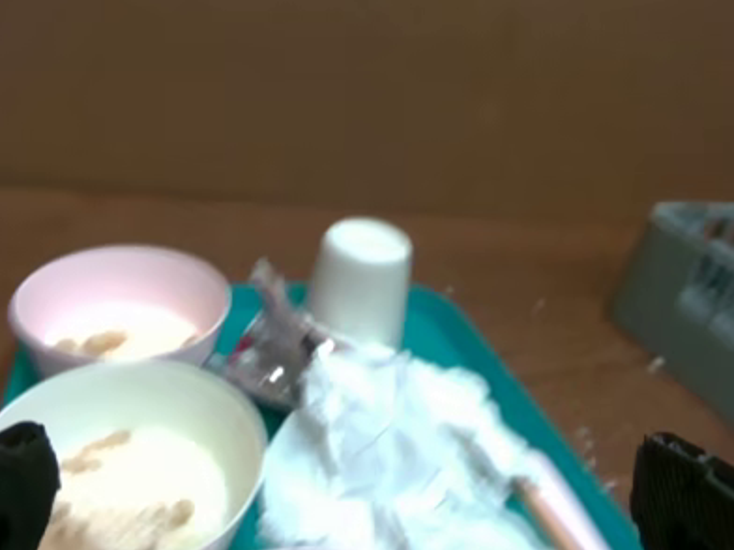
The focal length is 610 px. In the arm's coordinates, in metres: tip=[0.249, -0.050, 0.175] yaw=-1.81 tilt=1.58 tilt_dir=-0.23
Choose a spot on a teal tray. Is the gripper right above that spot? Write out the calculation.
Teal tray: at (442, 339)
Where the gripper would land: below the image
Gap right in the image ≈ 0.105 m
Gap up in the image ≈ 0.305 m
Image right, in the arm's axes = (cos(yaw), sin(yaw)) = (cos(-1.81), sin(-1.81)) = (-0.237, -0.972)
Image up, in the arm's axes = (-sin(yaw), cos(yaw)) = (0.972, -0.237)
Move = gap right × image right + gap up × image up = 0.105 × (-0.237, -0.972) + 0.305 × (0.972, -0.237) = (0.272, -0.174) m
Target = tip + move = (0.249, -0.050) + (0.272, -0.174) = (0.521, -0.224) m
Length of the move = √(0.272² + (-0.174)²) = 0.323 m
Lined up (within 0.02 m)? 0.323 ≥ 0.02, so no
